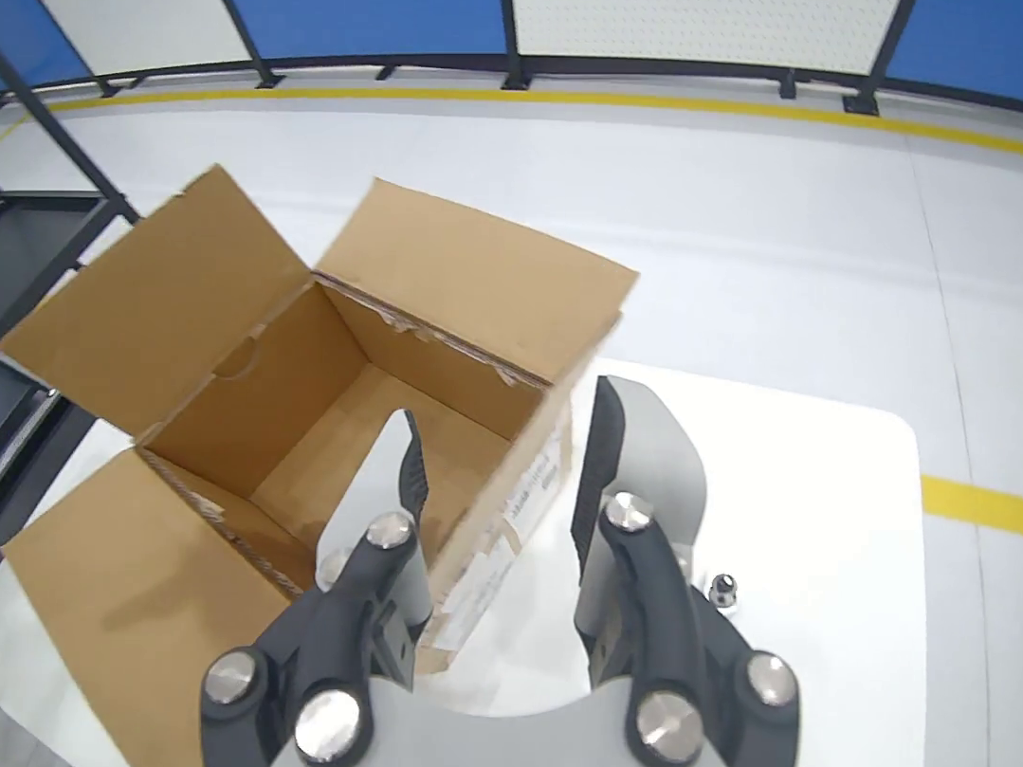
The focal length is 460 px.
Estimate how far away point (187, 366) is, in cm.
40.4
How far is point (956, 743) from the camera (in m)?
0.782
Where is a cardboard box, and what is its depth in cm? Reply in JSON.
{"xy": [254, 374], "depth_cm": 45.4}
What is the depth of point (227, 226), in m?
0.403
